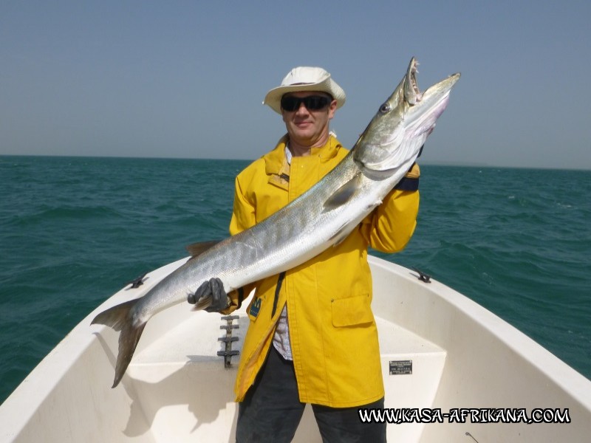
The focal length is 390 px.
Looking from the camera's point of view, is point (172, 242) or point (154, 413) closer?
point (154, 413)

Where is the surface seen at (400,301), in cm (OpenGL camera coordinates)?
(124, -94, -464)

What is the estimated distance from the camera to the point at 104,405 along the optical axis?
3.06 metres

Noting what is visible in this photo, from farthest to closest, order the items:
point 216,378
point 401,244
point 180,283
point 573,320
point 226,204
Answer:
point 226,204, point 573,320, point 216,378, point 180,283, point 401,244

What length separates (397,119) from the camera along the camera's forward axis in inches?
94.2

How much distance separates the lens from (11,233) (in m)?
12.9

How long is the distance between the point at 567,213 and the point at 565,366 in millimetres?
23206

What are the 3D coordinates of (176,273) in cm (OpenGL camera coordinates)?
(-89, -39, -296)

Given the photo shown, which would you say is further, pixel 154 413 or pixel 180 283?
pixel 154 413

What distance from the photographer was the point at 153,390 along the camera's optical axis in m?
3.58

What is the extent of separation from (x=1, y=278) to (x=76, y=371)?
780cm

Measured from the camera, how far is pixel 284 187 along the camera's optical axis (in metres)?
2.73

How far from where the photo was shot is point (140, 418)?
3492 millimetres

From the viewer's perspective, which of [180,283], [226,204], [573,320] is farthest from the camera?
[226,204]

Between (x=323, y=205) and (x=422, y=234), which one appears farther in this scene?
(x=422, y=234)

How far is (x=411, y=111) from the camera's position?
2.33m

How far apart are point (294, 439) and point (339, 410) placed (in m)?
1.50

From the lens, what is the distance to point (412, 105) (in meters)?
2.32

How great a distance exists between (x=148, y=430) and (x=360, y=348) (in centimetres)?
232

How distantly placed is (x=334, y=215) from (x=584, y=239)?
52.1 feet

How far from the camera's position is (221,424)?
3.66m

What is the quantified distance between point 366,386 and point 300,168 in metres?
1.46

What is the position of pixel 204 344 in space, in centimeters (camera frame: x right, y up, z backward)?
(-96, -130, -416)
